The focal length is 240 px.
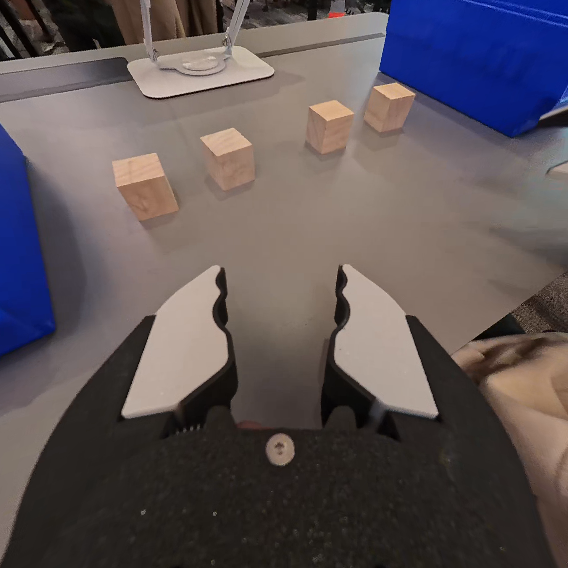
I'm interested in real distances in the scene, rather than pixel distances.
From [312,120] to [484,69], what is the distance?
24.4 cm

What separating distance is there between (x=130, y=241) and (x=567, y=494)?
1.193 ft

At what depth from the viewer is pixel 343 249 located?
21.6cm

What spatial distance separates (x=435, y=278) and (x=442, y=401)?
0.551ft

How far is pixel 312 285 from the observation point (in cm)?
19.5

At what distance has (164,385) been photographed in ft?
0.215

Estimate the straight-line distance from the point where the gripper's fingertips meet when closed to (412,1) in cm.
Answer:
47.7

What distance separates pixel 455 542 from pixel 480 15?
492 millimetres

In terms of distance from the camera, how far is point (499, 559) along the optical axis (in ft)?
0.120

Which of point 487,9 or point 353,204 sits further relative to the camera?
point 487,9

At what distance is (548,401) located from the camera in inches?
8.14

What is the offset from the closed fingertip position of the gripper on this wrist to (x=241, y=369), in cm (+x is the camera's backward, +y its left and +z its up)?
(-1.6, 2.7, -6.7)

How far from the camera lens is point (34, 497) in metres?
0.046

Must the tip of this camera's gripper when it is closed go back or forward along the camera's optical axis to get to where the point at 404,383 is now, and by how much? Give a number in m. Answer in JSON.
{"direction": "back", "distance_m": 0.077}

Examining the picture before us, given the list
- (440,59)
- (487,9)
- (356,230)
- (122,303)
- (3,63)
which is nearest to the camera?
(122,303)

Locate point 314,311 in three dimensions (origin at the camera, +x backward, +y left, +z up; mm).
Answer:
(-183, -23, -21)

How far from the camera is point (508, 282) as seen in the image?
0.200m

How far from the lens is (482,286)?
19.8cm

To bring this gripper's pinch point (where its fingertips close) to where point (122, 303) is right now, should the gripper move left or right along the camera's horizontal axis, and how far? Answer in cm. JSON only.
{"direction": "left", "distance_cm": 12.3}

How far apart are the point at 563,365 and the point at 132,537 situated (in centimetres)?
35.3

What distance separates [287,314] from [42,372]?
0.548ft

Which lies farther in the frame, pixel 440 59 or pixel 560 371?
pixel 440 59

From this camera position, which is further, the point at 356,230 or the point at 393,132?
the point at 393,132

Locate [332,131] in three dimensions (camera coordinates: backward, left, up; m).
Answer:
(-0.276, -0.057, 0.177)

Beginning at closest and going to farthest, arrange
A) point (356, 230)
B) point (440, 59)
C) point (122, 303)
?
point (122, 303) → point (356, 230) → point (440, 59)

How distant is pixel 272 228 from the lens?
0.747 ft

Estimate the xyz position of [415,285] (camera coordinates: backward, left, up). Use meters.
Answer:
(-0.197, -0.109, -0.001)
